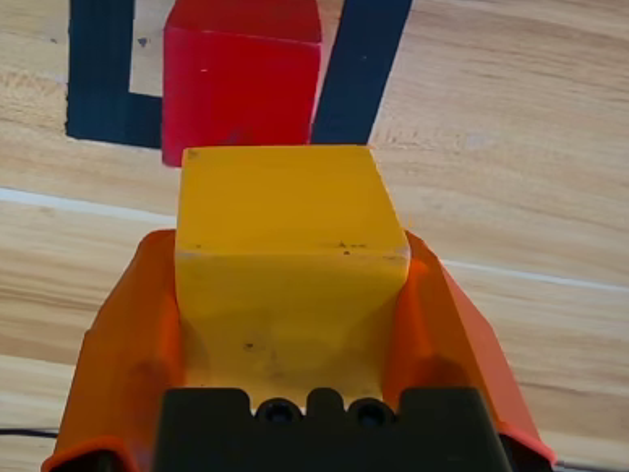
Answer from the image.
Compute the depth of the point at 412,227 in camera coordinates. Answer in a sentence. The depth of the point at 412,227 is 24.1 cm.
Roughly how far is the point at 294,300 from the point at 208,210 in the actual scene? Answer in a sentence. The straight-line distance between the point at 294,300 and the point at 208,210 is 2.4 cm.
Relative to the point at 294,300, how far back does the point at 586,435 sit? Answer in a sentence. Relative to the camera, the point at 586,435 is deeper than the point at 294,300 by 19.9 cm.
Does the gap between the lens and the point at 516,253 exceed 40 cm? (yes/no) No
Checking: how far is the point at 438,294 from my camera right now? Answer in a sentence. The depth of the point at 438,294 is 11.9 cm.
